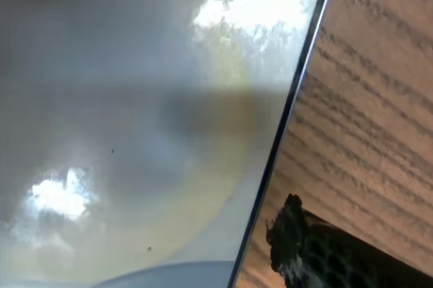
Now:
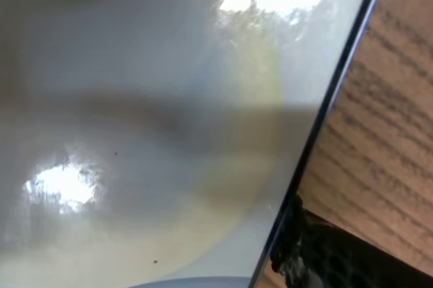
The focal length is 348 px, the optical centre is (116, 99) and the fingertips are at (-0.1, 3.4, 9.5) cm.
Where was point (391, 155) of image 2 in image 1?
[337, 149]
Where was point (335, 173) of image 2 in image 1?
[291, 167]
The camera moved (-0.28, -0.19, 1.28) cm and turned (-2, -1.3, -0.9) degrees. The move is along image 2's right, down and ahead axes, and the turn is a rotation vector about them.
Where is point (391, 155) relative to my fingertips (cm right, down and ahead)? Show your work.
Same point in image 1: (337, 149)
Lens distortion: small
Without the rotation = (337, 149) rotated by (2, 1.3, 0.9) degrees = (346, 141)
Disparity in x = 346 - 391 = -45 px
Pixels from centre = 346 - 116 = 230 px
Depth = (focal length * move right - pixels from centre * move ahead) / disparity = (348 * (-0.28) - 230 * 1.28) / (-45) = (-97.44 - 294.4) / (-45) = -391.84 / (-45) = 8.7 cm
Right of the camera = (x - centre x) * depth / focal length = (391 - 116) * 8.7 / 348 = 6.9 cm
Down from the camera = (y - centre y) * depth / focal length = (155 - 99) * 8.7 / 348 = 1.4 cm
Offset = (right, down, depth) - fingertips = (6.9, 1.4, 8.7) - (-0.1, 3.4, 9.5) = (7.0, -2.0, -0.8) cm
If I closed now, would that point be between the fingertips? no
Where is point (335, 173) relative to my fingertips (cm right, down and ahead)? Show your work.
Same point in image 1: (291, 167)
Lens distortion: small
Without the rotation = (291, 167) rotated by (2, 1.3, 0.9) degrees = (299, 158)
Disparity in x = 299 - 335 = -36 px
Pixels from centre = 299 - 116 = 183 px
Depth = (focal length * move right - pixels from centre * move ahead) / disparity = (348 * (-0.28) - 183 * 1.28) / (-36) = (-97.44 - 234.24) / (-36) = -331.68 / (-36) = 9.2 cm
Right of the camera = (x - centre x) * depth / focal length = (335 - 116) * 9.2 / 348 = 5.8 cm
Down from the camera = (y - centre y) * depth / focal length = (173 - 99) * 9.2 / 348 = 2.0 cm
Offset = (right, down, depth) - fingertips = (5.8, 2.0, 9.2) - (-0.1, 3.4, 9.5) = (5.9, -1.4, -0.3) cm
If I closed now, would that point be between the fingertips? no
